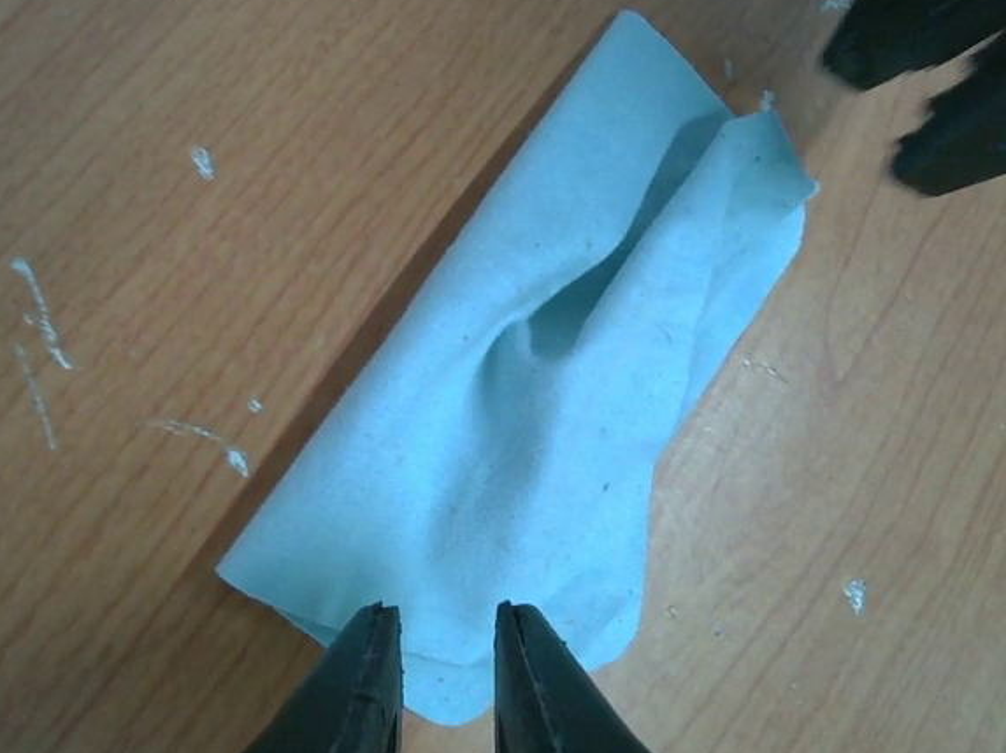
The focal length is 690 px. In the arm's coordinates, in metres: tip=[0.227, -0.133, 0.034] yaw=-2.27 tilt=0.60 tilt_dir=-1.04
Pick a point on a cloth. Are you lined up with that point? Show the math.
Cloth: pixel (473, 478)
Spot straight below the gripper: (414, 613)
Offset right in the image ~ 0.011 m
Offset up in the image ~ 0.024 m
Image right, in the arm's axes = (cos(yaw), sin(yaw)) = (cos(-2.27), sin(-2.27)) = (-0.644, -0.765)
Image up, in the arm's axes = (-sin(yaw), cos(yaw)) = (0.765, -0.644)
Move = offset right * image right + offset up * image up = 0.011 * (-0.644, -0.765) + 0.024 * (0.765, -0.644) = (0.011, -0.024) m
New position = tip + move = (0.227, -0.133) + (0.011, -0.024) = (0.238, -0.157) m
Length of the move = sqrt(0.011**2 + (-0.024)**2) = 0.026 m
Lined up (within 0.02 m)? 0.026 >= 0.02, so no
